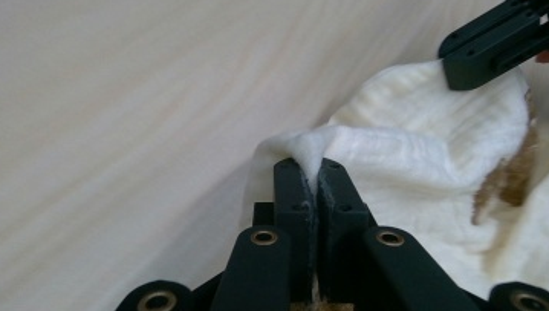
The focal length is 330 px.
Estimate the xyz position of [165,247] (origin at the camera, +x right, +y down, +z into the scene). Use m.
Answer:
(-0.051, 0.043, 0.156)

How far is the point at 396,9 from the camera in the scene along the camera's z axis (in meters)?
0.30

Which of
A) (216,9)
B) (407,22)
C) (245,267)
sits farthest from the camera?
(407,22)

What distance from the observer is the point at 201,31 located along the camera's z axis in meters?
0.25

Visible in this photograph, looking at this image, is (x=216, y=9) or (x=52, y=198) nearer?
(x=52, y=198)

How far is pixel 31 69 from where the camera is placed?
20.9 cm

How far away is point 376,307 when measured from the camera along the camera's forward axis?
0.07 meters

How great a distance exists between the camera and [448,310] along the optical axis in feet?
0.17

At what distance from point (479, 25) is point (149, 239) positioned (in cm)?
18.8

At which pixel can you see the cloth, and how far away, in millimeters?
(425, 141), 163 millimeters

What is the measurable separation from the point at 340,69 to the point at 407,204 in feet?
0.39

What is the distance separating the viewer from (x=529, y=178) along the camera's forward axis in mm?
186

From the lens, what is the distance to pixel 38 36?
22.7 centimetres

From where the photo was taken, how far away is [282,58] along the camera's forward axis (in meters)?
0.24

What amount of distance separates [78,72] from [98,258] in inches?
4.95

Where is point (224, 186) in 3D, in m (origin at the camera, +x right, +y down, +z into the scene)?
(-0.027, 0.017, 0.178)

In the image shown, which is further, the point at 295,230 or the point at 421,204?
the point at 421,204

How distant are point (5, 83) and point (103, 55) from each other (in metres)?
0.06
